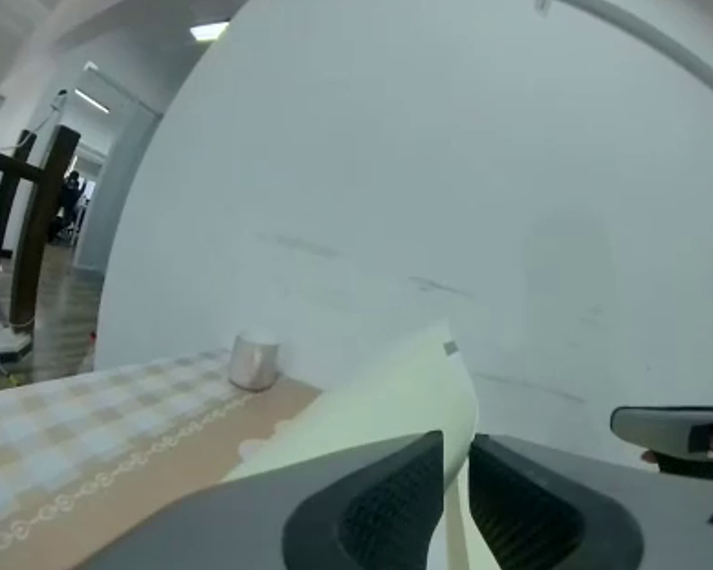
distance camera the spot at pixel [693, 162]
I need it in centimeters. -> 37.1 centimeters
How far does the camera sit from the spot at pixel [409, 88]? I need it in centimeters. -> 60.6 centimeters
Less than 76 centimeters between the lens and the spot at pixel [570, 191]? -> yes
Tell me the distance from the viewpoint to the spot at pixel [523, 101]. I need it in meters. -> 0.528 meters
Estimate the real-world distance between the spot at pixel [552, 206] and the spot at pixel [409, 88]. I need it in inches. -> 17.7 inches
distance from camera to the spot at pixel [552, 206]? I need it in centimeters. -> 49.0 centimeters
